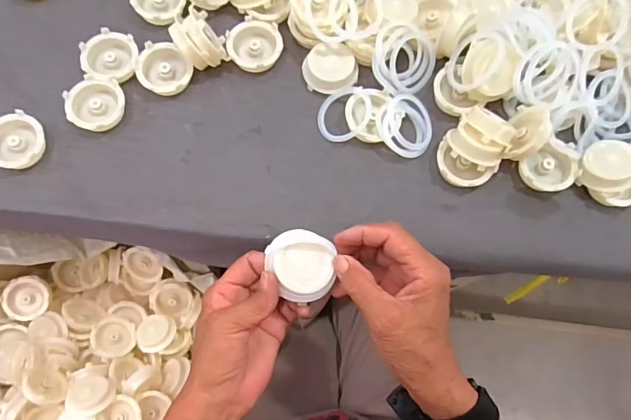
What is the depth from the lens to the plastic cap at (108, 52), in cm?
45.8
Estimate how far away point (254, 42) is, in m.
0.46
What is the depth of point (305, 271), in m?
0.34
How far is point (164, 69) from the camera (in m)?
0.44
